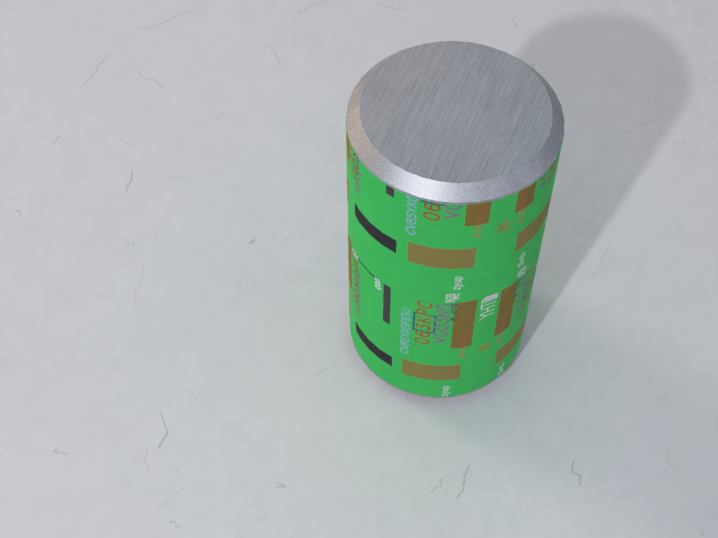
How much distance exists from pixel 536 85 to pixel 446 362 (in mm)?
105

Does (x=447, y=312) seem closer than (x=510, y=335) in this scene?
Yes

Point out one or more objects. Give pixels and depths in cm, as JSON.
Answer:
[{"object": "can", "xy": [446, 211], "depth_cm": 33.8}]

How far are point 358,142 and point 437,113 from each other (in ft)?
0.08

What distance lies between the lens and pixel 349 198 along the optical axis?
37.4 centimetres

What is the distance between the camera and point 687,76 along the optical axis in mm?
527

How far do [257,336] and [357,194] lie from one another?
0.11m

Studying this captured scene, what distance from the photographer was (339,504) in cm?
40.8

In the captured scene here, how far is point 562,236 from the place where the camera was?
0.47m

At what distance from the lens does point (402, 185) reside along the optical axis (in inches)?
13.27

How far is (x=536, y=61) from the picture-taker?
0.53m

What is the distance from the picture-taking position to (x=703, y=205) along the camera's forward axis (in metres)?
0.48

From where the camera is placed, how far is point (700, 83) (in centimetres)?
52.5

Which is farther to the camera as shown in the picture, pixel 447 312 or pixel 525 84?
pixel 447 312

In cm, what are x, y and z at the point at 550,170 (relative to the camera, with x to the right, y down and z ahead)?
(5.7, -2.9, 34.6)

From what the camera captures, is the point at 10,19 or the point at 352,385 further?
the point at 10,19

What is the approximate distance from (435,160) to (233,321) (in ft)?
0.47

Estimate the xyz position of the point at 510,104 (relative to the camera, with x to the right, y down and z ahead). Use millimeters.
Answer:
(45, -49, 351)
